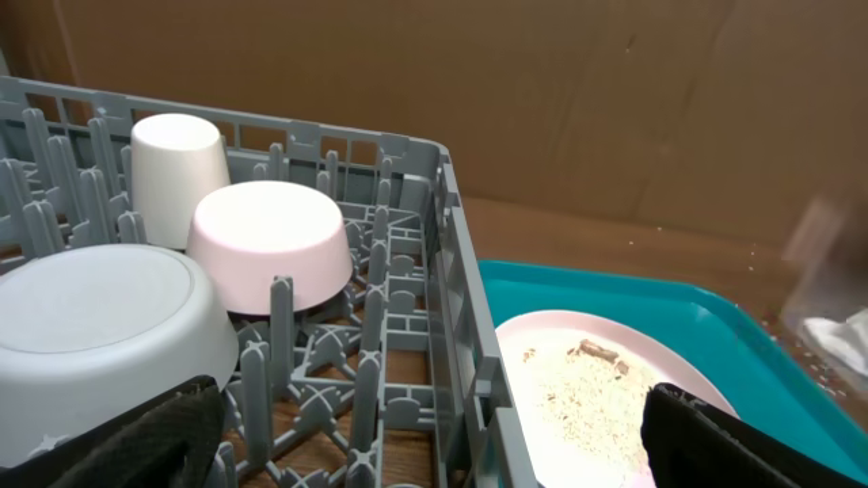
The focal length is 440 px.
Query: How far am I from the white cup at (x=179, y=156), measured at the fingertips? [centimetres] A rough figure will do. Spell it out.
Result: twenty-nine centimetres
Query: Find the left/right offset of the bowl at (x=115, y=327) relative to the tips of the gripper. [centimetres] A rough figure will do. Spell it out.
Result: fourteen centimetres to the left
